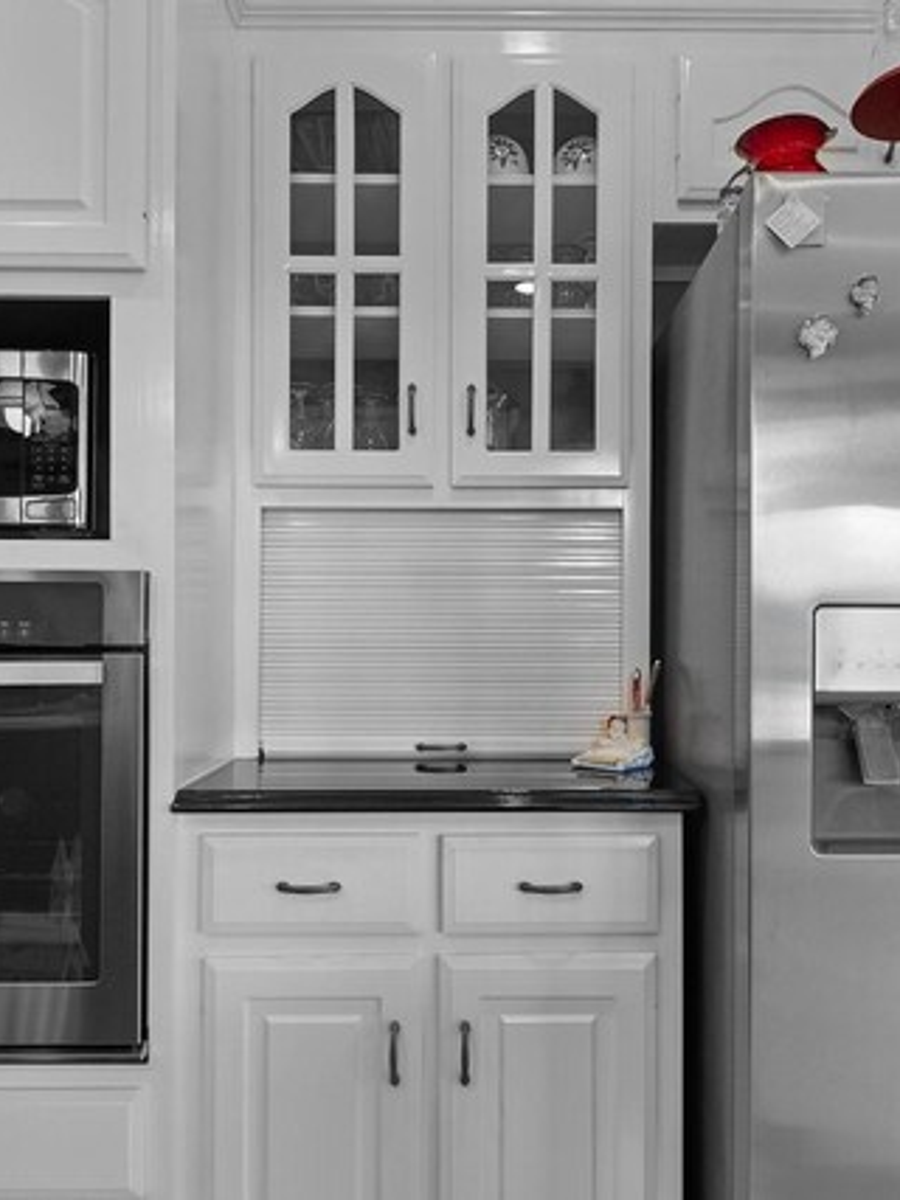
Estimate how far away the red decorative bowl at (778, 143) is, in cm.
172.9
